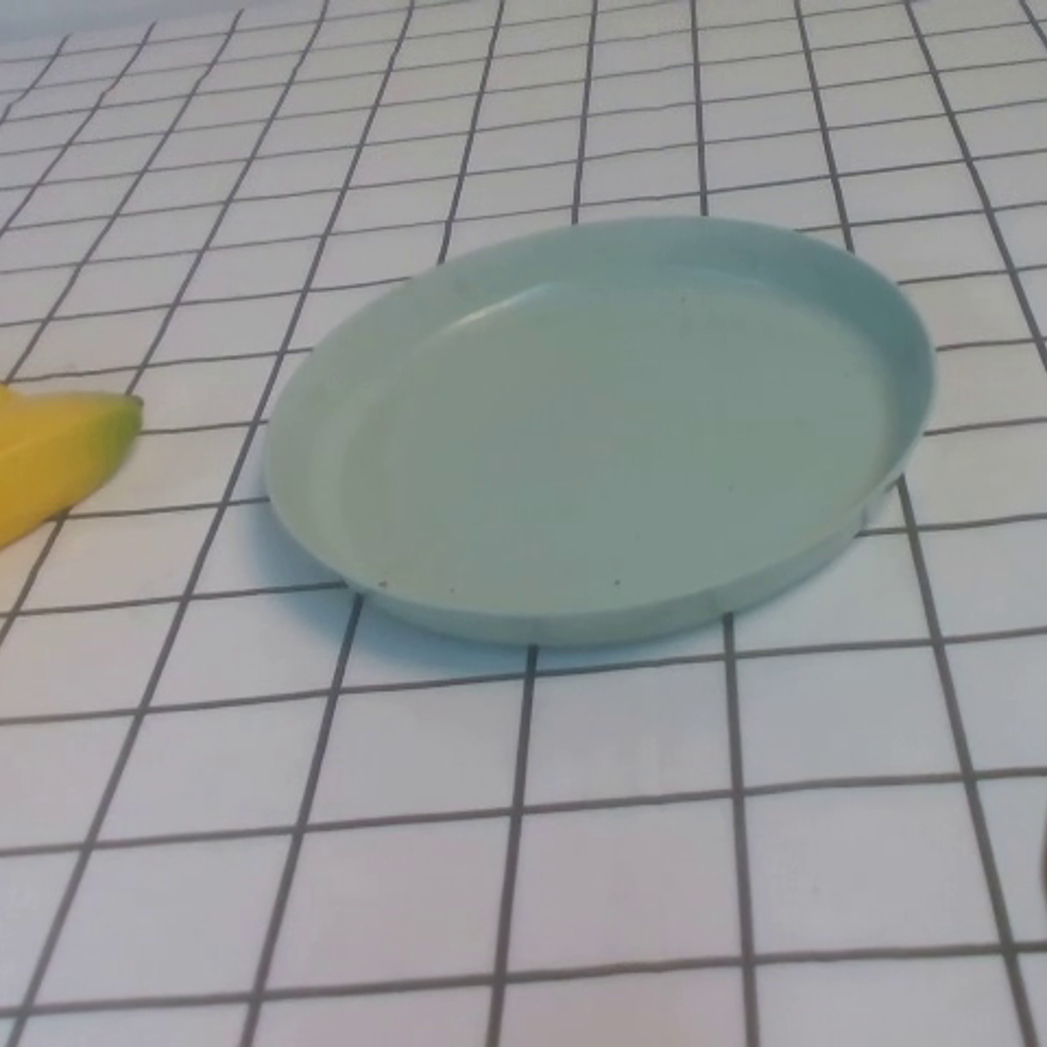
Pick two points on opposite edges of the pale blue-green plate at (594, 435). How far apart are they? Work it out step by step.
Physical size ≈ 18.2 cm
Edges: (269, 489), (934, 378)
Size in pixels = √((934 − 269)² + (489 − 378)²) = 674 px
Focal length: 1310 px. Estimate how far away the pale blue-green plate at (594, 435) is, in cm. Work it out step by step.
Distance = focal length × physical size ÷ size in pixels = 1310 × 18.2 ÷ 674 = 35.4 cm
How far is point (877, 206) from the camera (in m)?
0.473
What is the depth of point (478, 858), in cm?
27.6
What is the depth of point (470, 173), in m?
0.534
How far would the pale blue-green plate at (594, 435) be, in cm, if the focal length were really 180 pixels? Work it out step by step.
Distance = focal length × physical size ÷ size in pixels = 180 × 18.2 ÷ 674 = 4.9 cm
